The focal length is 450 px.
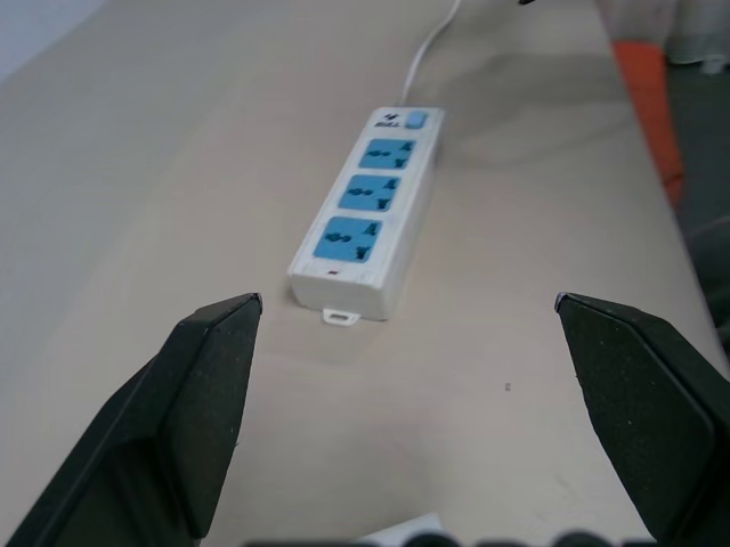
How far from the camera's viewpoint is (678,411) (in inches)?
2.51

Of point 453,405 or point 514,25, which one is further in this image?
point 514,25

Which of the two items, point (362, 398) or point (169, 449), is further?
point (362, 398)

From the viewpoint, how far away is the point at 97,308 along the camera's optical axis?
0.297m

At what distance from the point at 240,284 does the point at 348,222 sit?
0.085 metres

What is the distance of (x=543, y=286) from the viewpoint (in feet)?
0.823

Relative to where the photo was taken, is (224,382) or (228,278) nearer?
(224,382)

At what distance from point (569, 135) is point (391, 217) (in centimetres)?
17.7

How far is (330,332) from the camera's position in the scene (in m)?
0.253

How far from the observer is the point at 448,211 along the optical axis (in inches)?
11.91

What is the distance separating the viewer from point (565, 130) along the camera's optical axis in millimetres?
342

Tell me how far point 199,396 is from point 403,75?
428mm

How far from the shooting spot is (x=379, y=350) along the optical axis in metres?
0.240

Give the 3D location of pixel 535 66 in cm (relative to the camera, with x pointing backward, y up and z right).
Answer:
(-41.0, 19.3, 15.7)

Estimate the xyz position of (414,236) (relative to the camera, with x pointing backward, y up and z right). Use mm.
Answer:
(-280, 25, 31)

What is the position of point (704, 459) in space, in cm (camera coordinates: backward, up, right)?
(-6.0, -2.5, 4.6)

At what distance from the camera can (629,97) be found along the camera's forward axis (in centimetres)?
35.9

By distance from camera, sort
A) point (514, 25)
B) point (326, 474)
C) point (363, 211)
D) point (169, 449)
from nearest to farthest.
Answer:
point (169, 449)
point (326, 474)
point (363, 211)
point (514, 25)

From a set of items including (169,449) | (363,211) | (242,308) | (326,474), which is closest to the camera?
(169,449)

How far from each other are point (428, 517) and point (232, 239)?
0.221 metres

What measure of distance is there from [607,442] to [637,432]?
0.036 ft

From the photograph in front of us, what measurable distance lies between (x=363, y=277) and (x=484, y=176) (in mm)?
143

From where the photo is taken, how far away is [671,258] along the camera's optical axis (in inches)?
10.02
